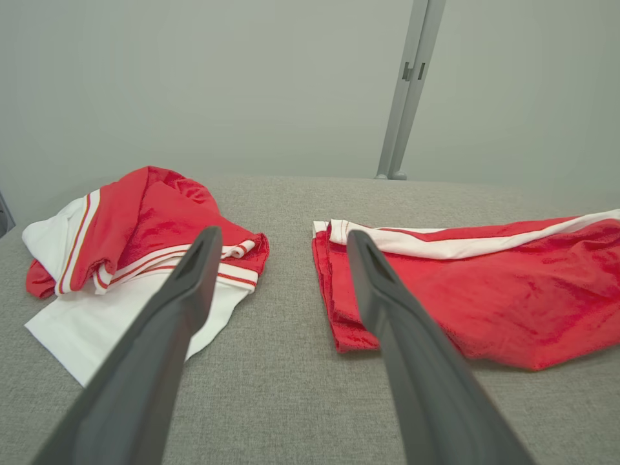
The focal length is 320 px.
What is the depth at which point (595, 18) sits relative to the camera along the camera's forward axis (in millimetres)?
668

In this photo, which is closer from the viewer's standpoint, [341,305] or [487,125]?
[341,305]

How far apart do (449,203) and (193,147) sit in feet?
1.720

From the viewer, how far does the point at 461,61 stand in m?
0.679

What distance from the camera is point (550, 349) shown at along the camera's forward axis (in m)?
0.236

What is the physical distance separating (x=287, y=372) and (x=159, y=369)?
6.32 inches

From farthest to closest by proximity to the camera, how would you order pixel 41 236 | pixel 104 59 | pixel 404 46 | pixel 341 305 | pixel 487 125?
pixel 487 125 > pixel 404 46 > pixel 104 59 > pixel 41 236 > pixel 341 305

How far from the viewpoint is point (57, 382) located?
0.182 m

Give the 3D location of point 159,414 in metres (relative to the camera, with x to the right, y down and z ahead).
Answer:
(-0.030, 0.036, 0.060)

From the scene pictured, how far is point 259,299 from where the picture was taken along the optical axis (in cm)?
25.0

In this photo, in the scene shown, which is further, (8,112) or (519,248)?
(8,112)

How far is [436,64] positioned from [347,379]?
2.255ft

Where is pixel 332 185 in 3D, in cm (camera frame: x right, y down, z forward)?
(3.0, -6.6, 44.5)

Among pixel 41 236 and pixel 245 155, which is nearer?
pixel 41 236

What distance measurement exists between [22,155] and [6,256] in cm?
51.9

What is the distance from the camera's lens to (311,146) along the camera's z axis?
0.720m

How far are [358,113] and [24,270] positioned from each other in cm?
64.2

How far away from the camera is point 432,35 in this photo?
640 mm

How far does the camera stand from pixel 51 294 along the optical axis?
0.232 meters

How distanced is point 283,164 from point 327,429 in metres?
0.615

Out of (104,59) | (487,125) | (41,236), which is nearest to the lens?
(41,236)

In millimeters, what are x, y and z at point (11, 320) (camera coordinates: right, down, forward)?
(-226, 68, 211)

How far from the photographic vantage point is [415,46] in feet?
2.106
